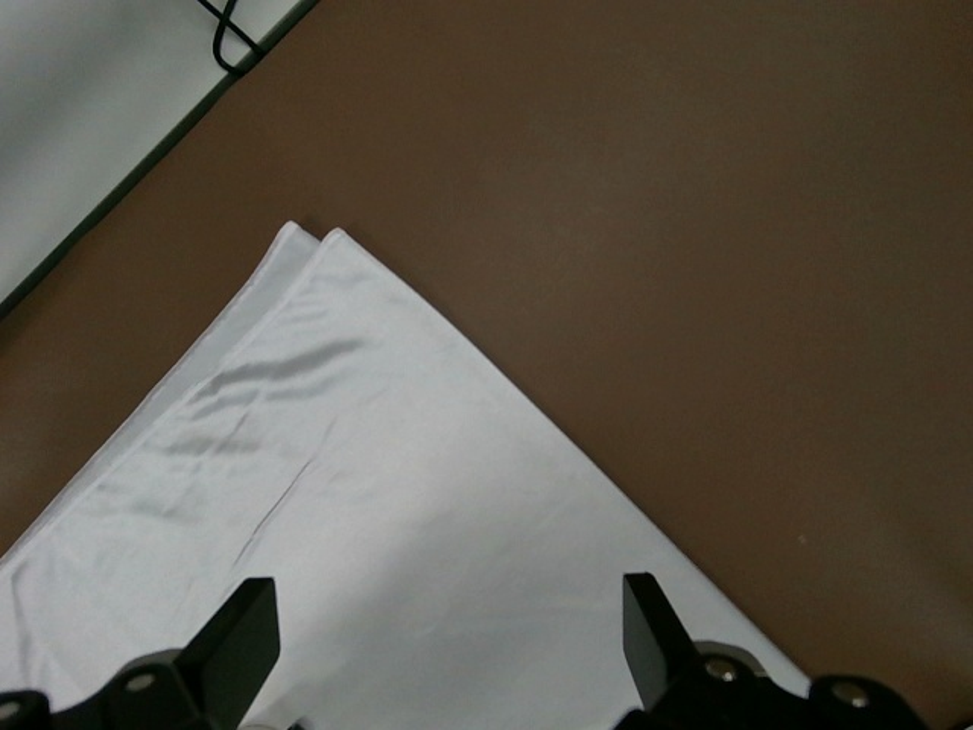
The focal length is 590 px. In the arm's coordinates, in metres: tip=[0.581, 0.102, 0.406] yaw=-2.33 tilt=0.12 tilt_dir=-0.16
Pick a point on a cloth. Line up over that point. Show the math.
Cloth: at (379, 502)
Where the gripper would land: (504, 422)
Offset right in the image ≈ -0.125 m
Offset up in the image ≈ -0.079 m
Image right, in the arm's axes = (cos(yaw), sin(yaw)) = (cos(-2.33), sin(-2.33)) = (-0.688, -0.725)
Image up, in the arm's axes = (-sin(yaw), cos(yaw)) = (0.725, -0.688)
Move = offset right × image right + offset up × image up = -0.125 × (-0.688, -0.725) + (-0.079) × (0.725, -0.688) = (0.029, 0.145) m
New position = tip + move = (0.581, 0.102) + (0.029, 0.145) = (0.610, 0.247) m
Distance to move = √(0.029² + 0.145²) = 0.148 m
Lined up before moving (within 0.02 m)? 0.148 ≥ 0.02, so no
